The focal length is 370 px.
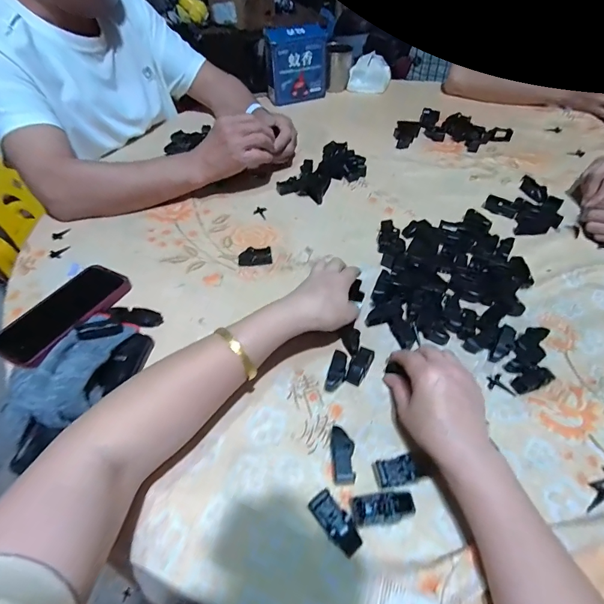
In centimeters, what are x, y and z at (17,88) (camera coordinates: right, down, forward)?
(-48.8, -36.6, 63.3)

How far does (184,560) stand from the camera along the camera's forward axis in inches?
11.72

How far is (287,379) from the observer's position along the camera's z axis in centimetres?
40.7

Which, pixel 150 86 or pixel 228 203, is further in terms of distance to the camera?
pixel 150 86

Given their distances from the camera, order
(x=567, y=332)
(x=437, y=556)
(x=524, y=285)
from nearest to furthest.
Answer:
(x=437, y=556) → (x=567, y=332) → (x=524, y=285)

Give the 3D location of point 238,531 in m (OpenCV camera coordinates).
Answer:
(-0.054, 0.193, 0.311)

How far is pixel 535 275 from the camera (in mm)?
501

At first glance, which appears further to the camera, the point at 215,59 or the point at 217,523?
the point at 215,59

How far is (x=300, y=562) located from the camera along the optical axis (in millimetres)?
293

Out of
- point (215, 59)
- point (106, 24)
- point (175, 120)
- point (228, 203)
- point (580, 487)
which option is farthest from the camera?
point (215, 59)

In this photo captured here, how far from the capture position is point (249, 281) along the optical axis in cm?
51.5

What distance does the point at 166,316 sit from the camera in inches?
18.63

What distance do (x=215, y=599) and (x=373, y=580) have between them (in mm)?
122

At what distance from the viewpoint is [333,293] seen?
1.265ft

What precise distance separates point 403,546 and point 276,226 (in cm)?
45.3

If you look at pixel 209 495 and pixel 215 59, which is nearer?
pixel 209 495

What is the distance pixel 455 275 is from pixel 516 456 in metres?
0.234

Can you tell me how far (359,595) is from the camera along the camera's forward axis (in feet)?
0.901

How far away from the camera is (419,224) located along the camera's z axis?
1.864 ft

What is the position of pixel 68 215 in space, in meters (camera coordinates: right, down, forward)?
(-0.390, -0.144, 0.616)

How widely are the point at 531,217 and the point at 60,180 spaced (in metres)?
0.744

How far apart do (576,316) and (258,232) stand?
1.466ft

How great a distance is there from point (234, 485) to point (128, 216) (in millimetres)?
487
